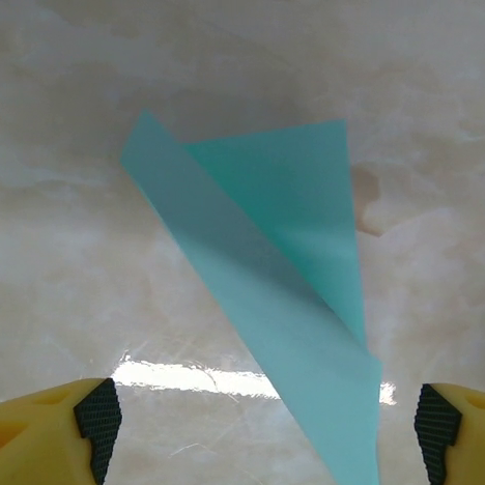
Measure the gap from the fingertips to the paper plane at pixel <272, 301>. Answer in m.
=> approximately 0.08 metres
